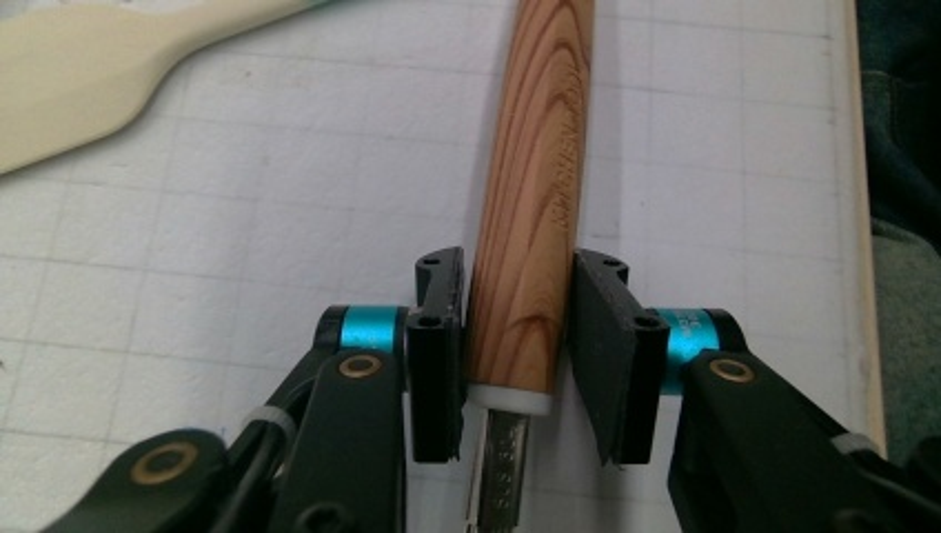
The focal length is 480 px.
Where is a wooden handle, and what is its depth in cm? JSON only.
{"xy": [533, 183], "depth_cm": 9.2}
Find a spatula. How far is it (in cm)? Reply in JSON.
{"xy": [89, 56], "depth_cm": 12.1}
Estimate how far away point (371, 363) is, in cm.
7.0
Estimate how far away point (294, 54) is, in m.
0.124
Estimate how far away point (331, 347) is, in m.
0.079
